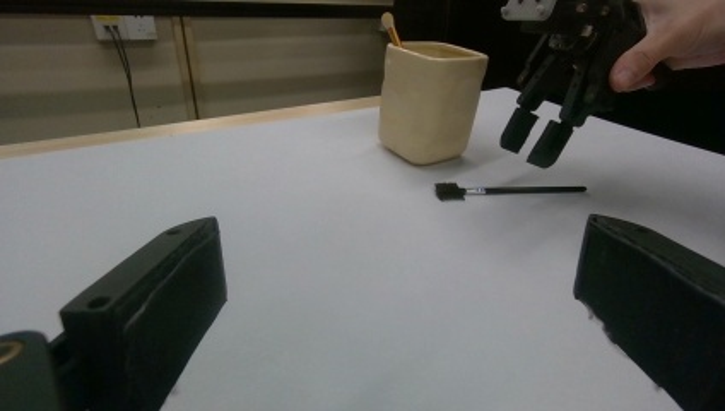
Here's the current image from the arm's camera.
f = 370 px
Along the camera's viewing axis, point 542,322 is 22.6 cm out.
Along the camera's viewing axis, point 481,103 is 60.8 cm out.
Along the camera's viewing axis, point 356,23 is 170.8 cm out.
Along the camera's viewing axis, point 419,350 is 20.3 cm out.
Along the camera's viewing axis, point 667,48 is 27.6 cm out.
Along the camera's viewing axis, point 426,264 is 26.4 cm out.
